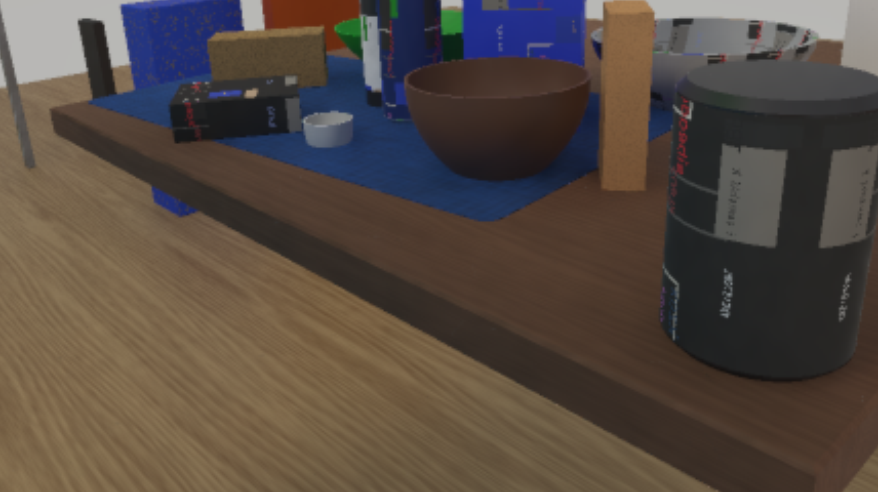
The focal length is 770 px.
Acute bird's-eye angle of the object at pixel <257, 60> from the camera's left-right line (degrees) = 6
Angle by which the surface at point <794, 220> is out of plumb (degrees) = 0
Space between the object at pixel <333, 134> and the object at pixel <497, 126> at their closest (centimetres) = 7.1
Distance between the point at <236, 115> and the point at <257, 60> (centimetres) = 17.0
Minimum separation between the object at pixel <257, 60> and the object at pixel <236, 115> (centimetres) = 8.8
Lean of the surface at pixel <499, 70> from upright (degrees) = 6
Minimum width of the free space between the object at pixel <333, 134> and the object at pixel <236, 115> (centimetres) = 1.9
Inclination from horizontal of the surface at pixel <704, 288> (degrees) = 90
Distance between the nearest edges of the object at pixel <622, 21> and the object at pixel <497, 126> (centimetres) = 0.6
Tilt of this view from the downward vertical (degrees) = 65
